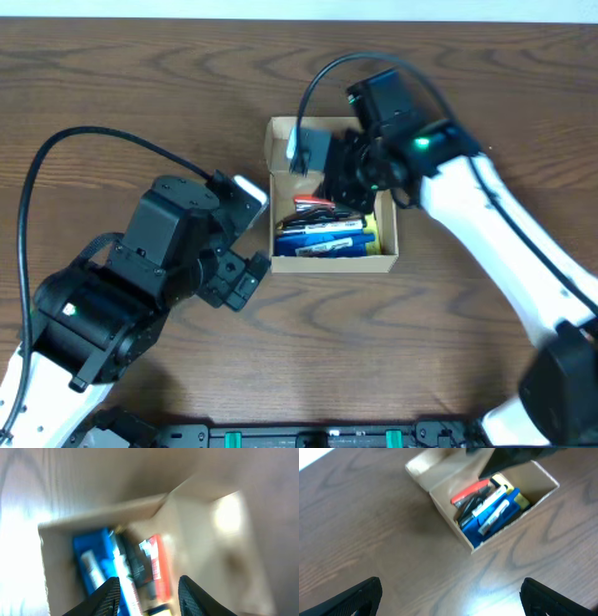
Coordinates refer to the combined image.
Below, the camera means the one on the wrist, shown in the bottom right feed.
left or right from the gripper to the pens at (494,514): right
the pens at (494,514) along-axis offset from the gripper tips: 239 millimetres
